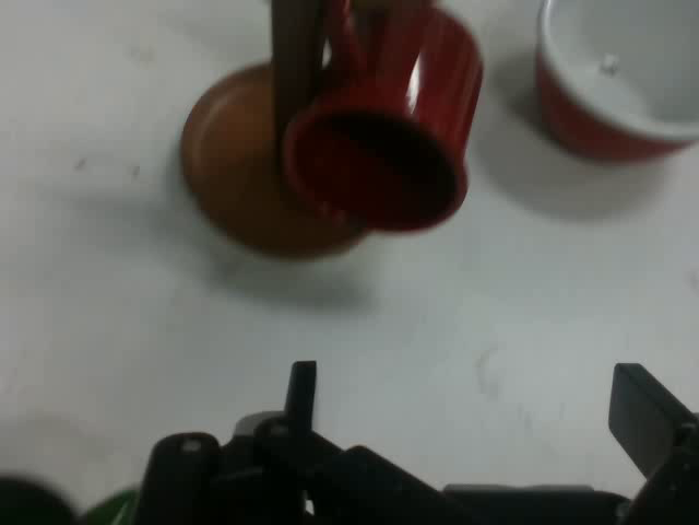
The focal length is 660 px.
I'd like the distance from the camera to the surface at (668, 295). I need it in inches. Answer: approximately 17.2 inches
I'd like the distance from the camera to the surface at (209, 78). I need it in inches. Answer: approximately 19.1 inches
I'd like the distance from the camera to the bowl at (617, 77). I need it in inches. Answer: approximately 20.2 inches
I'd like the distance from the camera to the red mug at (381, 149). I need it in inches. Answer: approximately 15.8 inches
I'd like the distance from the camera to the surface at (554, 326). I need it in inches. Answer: approximately 16.5 inches
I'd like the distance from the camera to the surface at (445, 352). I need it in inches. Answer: approximately 16.0 inches
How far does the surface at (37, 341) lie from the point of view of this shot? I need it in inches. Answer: approximately 15.3 inches
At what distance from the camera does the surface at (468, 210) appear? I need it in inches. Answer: approximately 17.9 inches
